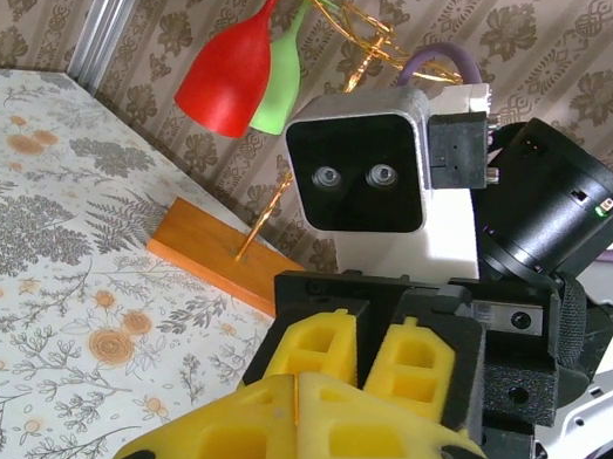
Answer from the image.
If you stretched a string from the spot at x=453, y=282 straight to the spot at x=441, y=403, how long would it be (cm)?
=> 6.3
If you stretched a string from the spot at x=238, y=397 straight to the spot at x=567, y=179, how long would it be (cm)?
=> 17.6
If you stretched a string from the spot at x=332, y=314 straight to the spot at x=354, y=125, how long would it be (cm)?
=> 5.8
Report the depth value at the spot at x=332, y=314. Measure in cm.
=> 14.3
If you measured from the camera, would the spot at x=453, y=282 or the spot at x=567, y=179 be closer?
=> spot at x=453, y=282
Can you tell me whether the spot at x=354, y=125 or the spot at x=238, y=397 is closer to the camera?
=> spot at x=238, y=397
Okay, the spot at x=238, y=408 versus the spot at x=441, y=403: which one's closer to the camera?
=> spot at x=238, y=408
